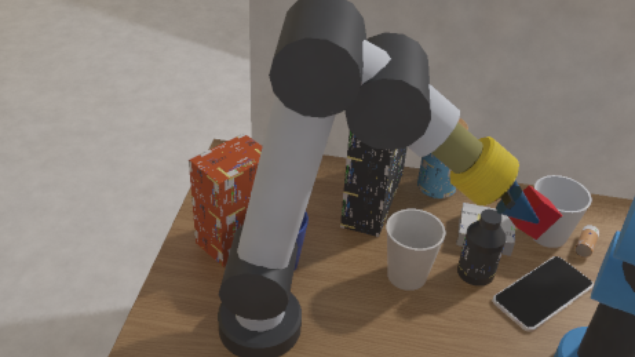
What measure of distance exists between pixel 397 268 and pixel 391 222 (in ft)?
0.211

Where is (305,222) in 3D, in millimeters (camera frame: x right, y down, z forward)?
(-17, 63, 994)

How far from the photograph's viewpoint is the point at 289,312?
92.9cm

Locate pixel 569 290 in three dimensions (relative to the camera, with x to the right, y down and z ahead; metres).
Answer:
(0.368, 0.163, 1.016)

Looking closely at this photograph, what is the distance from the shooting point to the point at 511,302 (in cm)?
99.3

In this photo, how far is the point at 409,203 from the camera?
115.9 cm

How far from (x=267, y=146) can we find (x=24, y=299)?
150.1 cm

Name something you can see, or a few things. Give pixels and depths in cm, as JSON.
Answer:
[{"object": "bottle", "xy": [482, 250], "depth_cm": 97.9}, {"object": "block", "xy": [542, 212], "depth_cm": 75.5}, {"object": "cup", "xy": [412, 233], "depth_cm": 102.5}, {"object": "box", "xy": [222, 193], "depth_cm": 94.4}]

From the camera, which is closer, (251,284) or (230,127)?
(251,284)

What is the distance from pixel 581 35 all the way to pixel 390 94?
83.3cm

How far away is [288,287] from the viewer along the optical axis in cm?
84.3

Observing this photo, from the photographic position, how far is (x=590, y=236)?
3.545 feet

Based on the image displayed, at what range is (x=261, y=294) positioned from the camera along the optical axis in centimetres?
83.5

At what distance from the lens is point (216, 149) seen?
3.227ft

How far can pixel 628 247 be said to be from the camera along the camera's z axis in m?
0.676

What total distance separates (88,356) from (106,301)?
0.605 ft
